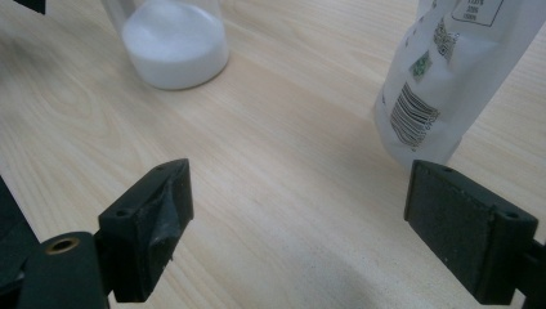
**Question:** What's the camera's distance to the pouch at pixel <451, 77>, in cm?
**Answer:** 12.0 cm

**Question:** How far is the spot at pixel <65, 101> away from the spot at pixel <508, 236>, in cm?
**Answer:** 27.9 cm

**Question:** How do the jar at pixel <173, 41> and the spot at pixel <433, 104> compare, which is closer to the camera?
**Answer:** the spot at pixel <433, 104>

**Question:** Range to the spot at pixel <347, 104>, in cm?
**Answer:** 20.2 cm

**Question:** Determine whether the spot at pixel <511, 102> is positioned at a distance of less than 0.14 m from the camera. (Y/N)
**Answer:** N

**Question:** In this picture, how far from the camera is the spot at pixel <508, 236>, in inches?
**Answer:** 2.5 in

